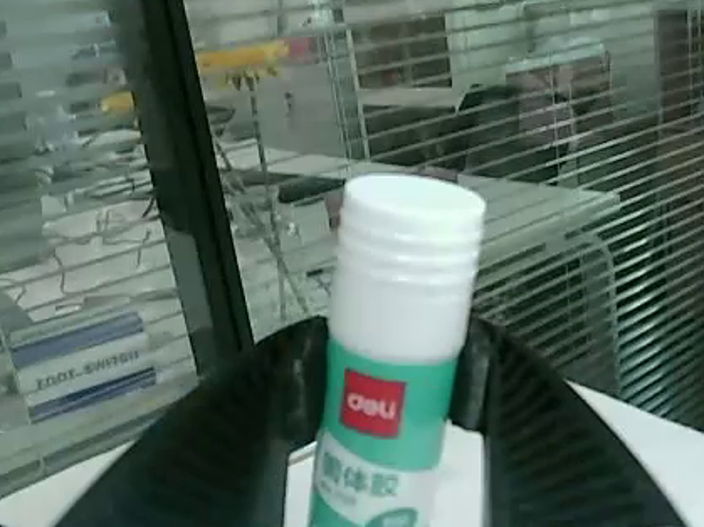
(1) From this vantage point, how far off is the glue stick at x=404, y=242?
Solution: The estimated depth of the glue stick at x=404, y=242 from the camera is 12.0 centimetres.
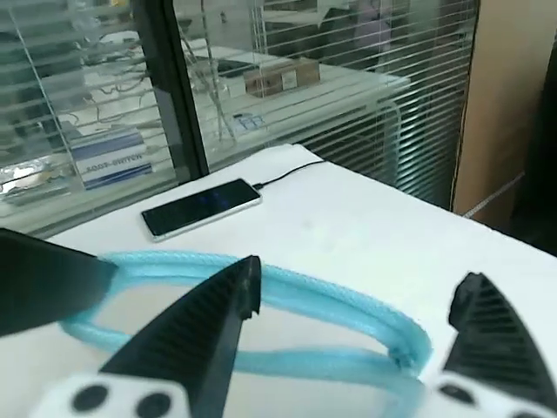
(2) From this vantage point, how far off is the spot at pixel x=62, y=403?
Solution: The estimated depth of the spot at pixel x=62, y=403 from the camera is 6.8 centimetres.
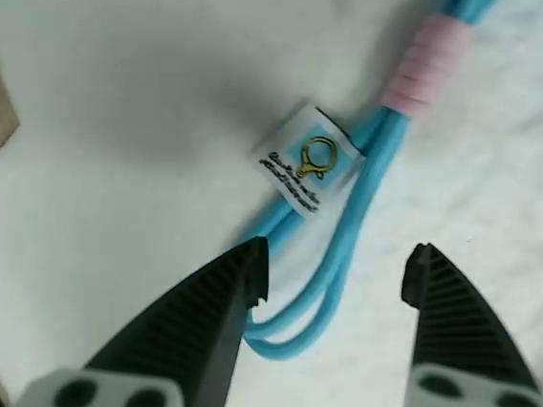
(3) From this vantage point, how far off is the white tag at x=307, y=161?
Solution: The estimated depth of the white tag at x=307, y=161 from the camera is 14.8 centimetres.
